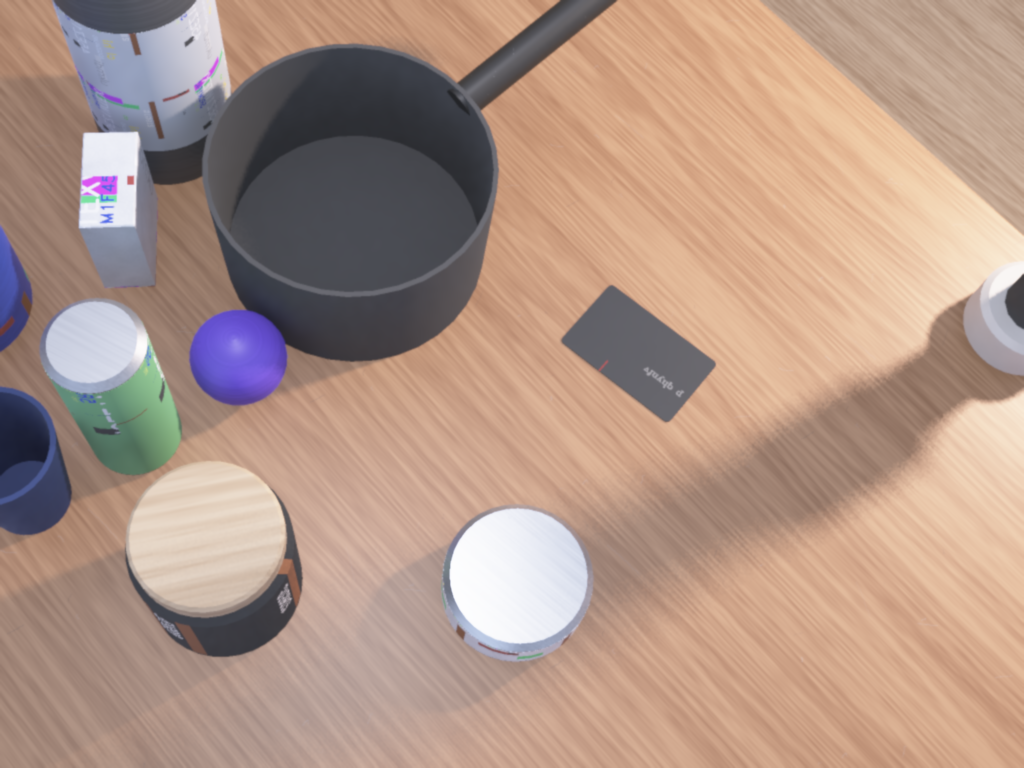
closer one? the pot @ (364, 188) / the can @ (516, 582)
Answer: Of the pot @ (364, 188) and the can @ (516, 582), the camera is closer to the can.
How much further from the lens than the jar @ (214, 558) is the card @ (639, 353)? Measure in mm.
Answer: The card @ (639, 353) is more remote from the camera than the jar @ (214, 558) by 176 millimetres.
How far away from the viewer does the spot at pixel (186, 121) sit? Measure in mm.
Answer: Along the camera's viewing axis, the spot at pixel (186, 121) is 806 millimetres out.
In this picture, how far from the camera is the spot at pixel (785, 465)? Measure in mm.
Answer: From the lens, the spot at pixel (785, 465) is about 822 millimetres away.
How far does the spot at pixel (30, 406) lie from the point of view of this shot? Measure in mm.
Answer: In this image, the depth of the spot at pixel (30, 406) is roughly 712 millimetres.
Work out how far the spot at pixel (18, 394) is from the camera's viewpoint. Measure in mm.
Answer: Along the camera's viewing axis, the spot at pixel (18, 394) is 707 millimetres out.
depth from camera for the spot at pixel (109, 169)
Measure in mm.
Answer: The spot at pixel (109, 169) is at a depth of 774 millimetres.
